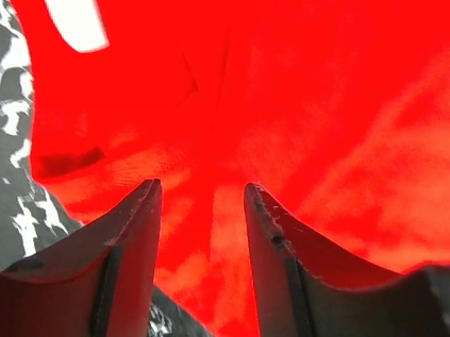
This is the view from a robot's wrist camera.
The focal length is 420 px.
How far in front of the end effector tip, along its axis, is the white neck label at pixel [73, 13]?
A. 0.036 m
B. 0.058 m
B. 0.058 m

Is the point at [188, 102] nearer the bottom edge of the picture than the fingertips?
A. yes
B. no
B. no

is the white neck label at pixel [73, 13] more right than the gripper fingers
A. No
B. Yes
A. No

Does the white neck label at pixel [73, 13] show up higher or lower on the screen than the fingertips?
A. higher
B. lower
A. higher

